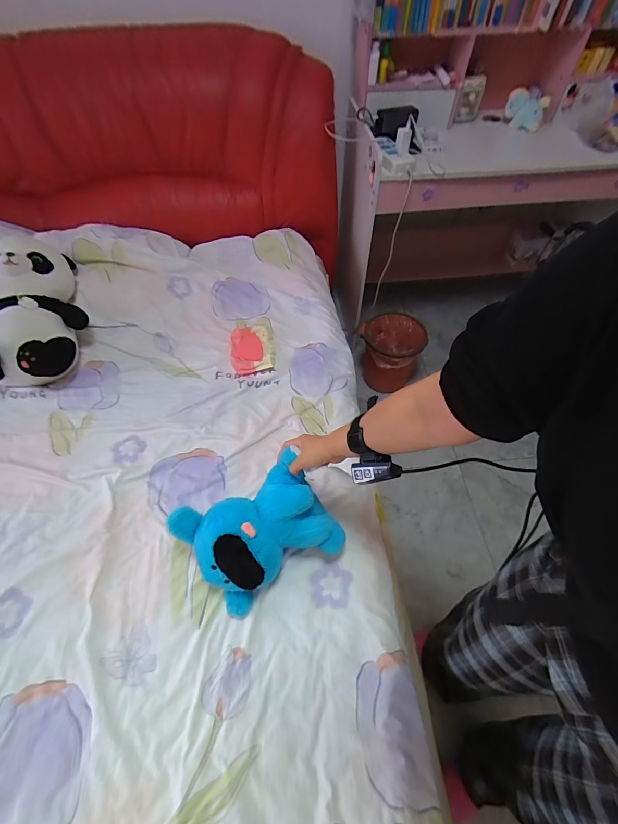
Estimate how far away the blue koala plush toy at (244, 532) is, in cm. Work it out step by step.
Edge pixels: (199, 570), (317, 497)
Actual size ≈ 25.3 cm
Apparent size = √((317 - 199)² + (570 - 497)²) = 139 px
Focal length ≈ 370 px
Depth = focal length × actual size / apparent size = 370 × 25.3 / 139 = 67.3 cm
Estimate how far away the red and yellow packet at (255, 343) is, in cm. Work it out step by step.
Edge pixels: (255, 320), (255, 374)
Actual size ≈ 15.6 cm
Apparent size = 374 - 320 = 54 px
Depth = focal length × actual size / apparent size = 370 × 15.6 / 54 = 106.9 cm
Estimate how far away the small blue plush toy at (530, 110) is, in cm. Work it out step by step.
Edge pixels: (504, 107), (548, 107)
Actual size ≈ 14.9 cm
Apparent size = 548 - 504 = 44 px
Depth = focal length × actual size / apparent size = 370 × 14.9 / 44 = 125.3 cm
